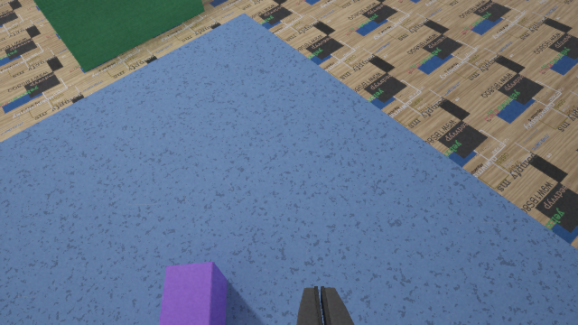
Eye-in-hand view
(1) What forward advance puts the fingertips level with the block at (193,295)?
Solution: 0.163 meters
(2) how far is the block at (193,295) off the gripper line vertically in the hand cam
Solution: down by 0.104 meters
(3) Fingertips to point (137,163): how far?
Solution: 0.401 meters
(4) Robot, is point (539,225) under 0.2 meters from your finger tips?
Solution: no
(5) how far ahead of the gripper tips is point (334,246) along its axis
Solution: 0.239 meters
